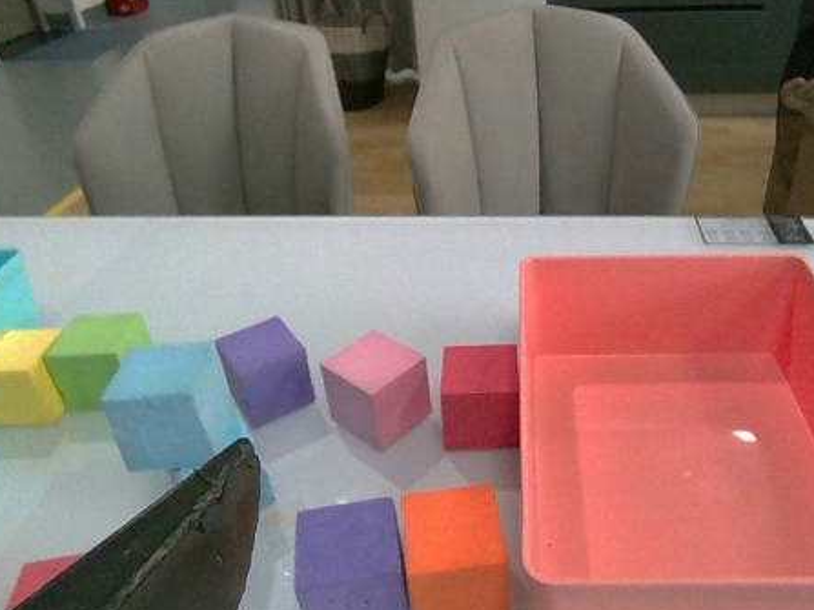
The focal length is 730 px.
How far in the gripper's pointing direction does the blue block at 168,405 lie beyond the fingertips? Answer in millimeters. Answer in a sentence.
The gripper's remaining advance to be level with the blue block at 168,405 is 293 mm.
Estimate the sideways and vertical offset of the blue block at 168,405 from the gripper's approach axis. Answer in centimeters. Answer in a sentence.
To line the gripper up with the blue block at 168,405 in its own frame, it should move 22 cm left and 22 cm down.
